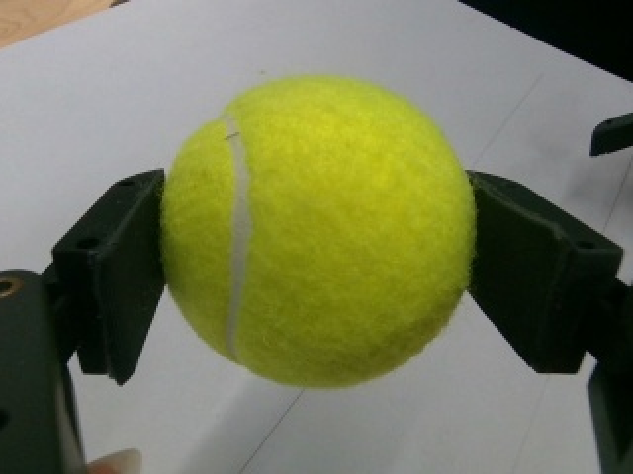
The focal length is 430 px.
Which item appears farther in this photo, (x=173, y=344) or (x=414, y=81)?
(x=414, y=81)

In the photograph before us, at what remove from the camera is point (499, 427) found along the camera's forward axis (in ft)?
0.67

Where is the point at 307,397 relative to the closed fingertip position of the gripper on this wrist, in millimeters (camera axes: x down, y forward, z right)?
(76, 83, -1)

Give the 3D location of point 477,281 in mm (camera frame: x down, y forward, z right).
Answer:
(11, 105, 38)

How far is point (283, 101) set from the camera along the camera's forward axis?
85mm

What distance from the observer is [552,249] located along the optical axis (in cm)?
8.2

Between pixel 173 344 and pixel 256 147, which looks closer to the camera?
pixel 256 147

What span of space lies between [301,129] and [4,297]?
5.9 centimetres

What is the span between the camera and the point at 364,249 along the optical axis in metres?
0.08

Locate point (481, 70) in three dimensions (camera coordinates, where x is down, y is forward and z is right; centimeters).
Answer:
(-15.0, 39.6, 14.7)

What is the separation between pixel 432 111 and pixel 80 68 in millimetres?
261

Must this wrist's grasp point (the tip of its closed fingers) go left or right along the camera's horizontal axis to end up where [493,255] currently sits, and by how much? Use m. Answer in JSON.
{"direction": "right", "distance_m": 0.043}

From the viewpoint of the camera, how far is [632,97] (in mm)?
420

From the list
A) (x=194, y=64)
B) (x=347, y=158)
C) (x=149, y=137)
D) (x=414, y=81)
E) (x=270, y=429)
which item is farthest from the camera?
(x=414, y=81)

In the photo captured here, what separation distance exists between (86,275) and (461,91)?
35.9 cm

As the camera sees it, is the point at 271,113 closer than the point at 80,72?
Yes

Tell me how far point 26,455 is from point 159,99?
278 mm

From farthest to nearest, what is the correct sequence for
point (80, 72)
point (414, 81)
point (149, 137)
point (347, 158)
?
point (414, 81), point (80, 72), point (149, 137), point (347, 158)

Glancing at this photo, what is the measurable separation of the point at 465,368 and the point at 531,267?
14.5cm

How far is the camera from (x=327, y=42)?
0.37 metres

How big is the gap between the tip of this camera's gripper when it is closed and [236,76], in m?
0.25

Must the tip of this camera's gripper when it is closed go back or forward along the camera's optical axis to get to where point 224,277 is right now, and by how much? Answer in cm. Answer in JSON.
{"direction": "back", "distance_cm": 2.3}

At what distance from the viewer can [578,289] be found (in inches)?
3.16

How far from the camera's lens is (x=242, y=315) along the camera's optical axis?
3.37 inches

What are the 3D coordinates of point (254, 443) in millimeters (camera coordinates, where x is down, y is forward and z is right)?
(85, 175, -26)

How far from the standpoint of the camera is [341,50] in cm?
36.6
